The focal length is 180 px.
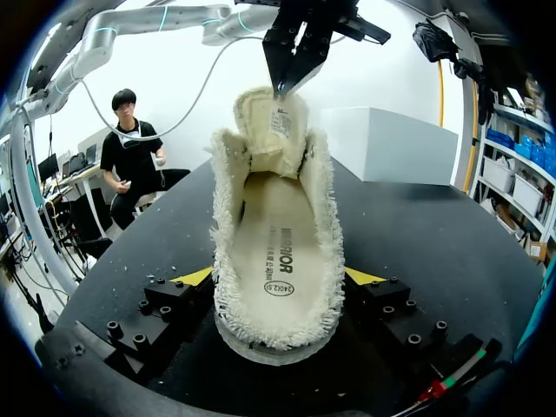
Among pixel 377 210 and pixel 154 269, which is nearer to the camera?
pixel 154 269

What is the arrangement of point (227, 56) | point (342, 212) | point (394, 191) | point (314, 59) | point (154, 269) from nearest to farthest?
1. point (314, 59)
2. point (154, 269)
3. point (342, 212)
4. point (394, 191)
5. point (227, 56)

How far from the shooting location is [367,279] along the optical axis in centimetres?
8.6

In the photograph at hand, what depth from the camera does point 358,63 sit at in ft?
3.677

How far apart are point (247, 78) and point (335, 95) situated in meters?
0.757

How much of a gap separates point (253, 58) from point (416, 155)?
1518 mm

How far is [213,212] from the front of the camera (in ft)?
0.739

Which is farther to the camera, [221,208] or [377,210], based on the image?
[377,210]

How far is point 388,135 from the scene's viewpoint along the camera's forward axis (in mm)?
277

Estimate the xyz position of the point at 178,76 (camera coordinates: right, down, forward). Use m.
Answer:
(-0.899, -1.156, 1.146)

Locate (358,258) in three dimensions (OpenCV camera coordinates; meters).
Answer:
(0.071, 0.046, 0.149)

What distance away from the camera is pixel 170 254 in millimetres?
152

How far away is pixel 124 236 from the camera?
171 mm

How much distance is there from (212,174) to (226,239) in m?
0.313

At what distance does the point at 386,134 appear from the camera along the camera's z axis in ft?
0.905

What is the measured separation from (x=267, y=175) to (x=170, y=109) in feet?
5.604

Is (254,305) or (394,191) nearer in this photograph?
(254,305)

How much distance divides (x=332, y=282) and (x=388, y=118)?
0.317 m

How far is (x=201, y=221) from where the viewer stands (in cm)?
20.4

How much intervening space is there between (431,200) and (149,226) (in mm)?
450

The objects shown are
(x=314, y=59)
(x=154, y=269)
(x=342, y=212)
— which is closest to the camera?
(x=314, y=59)

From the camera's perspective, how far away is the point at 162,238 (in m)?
0.173

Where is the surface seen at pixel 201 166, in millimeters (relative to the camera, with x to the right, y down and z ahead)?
(-203, -106, 446)
